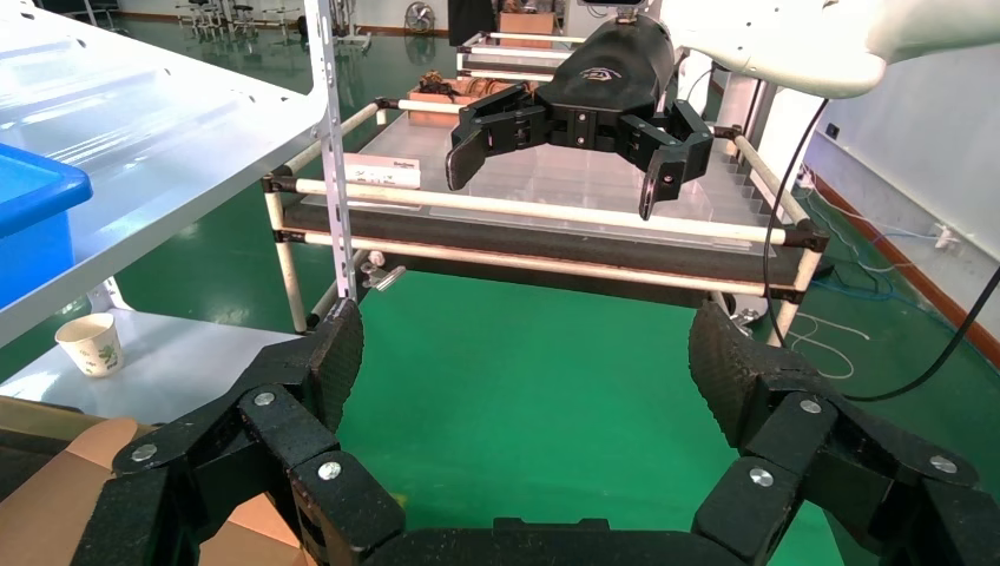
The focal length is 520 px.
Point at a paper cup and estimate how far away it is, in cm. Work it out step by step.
Pixel: (91, 342)
Edges: (80, 317), (100, 376)
Size in the image = √((100 - 80)² + (376 - 317)²) = 62 px
Actual size ≈ 9.3 cm
Distance from the camera = focal length · actual size / size in the image = 520 · 9.3 / 62 = 78.0 cm
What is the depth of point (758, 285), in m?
0.961
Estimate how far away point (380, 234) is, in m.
1.026
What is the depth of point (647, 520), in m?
0.501
